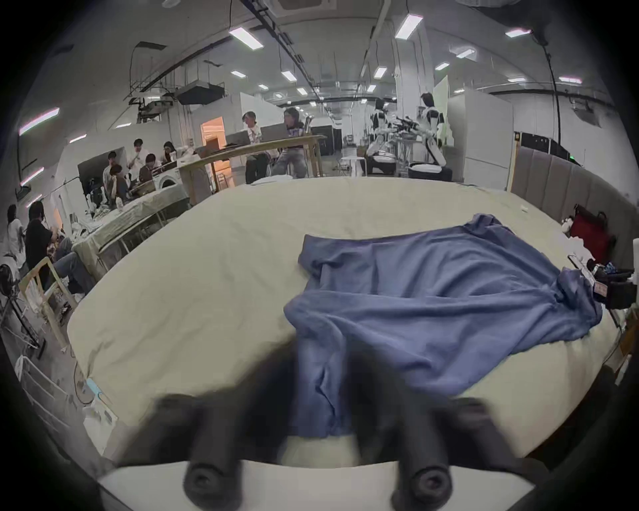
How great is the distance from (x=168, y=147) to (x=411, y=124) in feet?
14.408

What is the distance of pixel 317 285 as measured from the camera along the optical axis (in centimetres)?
28.4

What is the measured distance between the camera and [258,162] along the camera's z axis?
7.917 feet

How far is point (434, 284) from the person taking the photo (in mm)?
252

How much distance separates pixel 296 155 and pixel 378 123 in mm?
1803

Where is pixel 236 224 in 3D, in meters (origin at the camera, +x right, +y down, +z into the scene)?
(-0.255, -0.096, 0.535)

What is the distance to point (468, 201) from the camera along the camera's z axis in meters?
0.601

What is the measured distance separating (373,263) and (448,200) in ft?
1.816

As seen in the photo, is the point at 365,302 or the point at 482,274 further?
the point at 482,274

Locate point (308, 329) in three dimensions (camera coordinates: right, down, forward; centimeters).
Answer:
(-1.2, 7.3, 18.0)

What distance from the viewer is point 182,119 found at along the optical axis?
14.693 ft

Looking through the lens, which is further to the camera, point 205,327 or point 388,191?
point 388,191

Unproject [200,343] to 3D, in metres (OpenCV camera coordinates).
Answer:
(-0.162, 0.118, 0.206)

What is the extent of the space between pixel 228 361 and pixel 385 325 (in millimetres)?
185

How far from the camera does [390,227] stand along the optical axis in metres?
0.439

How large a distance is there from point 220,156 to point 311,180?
4.441 ft

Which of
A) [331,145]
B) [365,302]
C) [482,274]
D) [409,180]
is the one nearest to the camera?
[365,302]

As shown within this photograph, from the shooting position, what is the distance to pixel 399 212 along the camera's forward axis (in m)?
0.520

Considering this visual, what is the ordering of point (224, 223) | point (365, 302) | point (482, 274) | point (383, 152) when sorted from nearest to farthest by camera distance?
point (365, 302) → point (482, 274) → point (224, 223) → point (383, 152)

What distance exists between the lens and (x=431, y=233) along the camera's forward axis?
0.367m

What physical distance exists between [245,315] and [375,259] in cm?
22.6

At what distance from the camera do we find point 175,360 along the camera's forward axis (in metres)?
0.178

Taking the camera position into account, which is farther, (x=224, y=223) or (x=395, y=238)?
(x=224, y=223)
